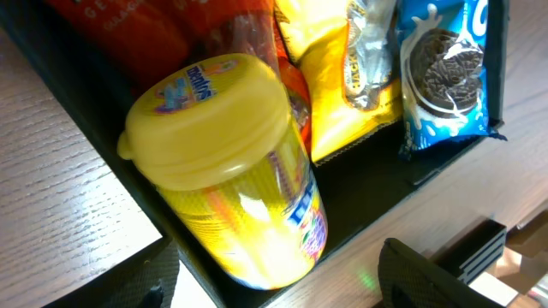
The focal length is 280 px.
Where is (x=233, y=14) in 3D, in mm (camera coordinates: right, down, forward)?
(-17, -57, 112)

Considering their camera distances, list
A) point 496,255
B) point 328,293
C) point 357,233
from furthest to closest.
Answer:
1. point 496,255
2. point 328,293
3. point 357,233

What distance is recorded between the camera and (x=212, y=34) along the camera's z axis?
113 millimetres

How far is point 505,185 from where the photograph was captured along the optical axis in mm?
384

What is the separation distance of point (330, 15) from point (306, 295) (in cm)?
23.6

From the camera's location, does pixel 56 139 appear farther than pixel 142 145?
Yes

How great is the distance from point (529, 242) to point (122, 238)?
12.753ft

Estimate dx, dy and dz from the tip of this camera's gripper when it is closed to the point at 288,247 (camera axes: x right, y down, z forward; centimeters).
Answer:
(0.6, 0.1, 0.7)

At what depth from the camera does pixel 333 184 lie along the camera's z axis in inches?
6.41

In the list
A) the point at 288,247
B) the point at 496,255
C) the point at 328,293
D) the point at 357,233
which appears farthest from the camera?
the point at 496,255

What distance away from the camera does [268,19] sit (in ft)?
0.400

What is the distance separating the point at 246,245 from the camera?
96 millimetres

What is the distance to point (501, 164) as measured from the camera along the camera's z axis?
1.178ft

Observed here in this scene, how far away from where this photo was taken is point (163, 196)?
0.290 ft

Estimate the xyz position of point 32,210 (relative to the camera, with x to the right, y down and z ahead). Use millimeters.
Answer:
(-124, 28, 140)

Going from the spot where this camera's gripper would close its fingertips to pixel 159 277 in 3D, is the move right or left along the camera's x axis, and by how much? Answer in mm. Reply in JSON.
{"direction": "left", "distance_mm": 34}

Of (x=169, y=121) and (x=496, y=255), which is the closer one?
(x=169, y=121)

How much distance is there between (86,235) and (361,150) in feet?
0.562

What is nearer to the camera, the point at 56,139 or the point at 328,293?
the point at 56,139

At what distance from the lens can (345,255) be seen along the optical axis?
0.879 ft

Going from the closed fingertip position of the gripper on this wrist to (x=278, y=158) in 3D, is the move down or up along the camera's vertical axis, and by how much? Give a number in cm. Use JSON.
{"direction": "up", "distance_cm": 3.2}

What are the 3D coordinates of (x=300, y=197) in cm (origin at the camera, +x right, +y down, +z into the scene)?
(0.8, 1.5, 9.5)

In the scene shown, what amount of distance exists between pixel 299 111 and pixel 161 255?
0.093 meters

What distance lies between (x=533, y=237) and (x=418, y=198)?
3655 millimetres

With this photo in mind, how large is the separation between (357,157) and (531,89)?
1.018ft

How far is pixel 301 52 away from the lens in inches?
6.11

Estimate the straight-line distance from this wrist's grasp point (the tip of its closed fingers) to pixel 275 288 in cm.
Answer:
3.2
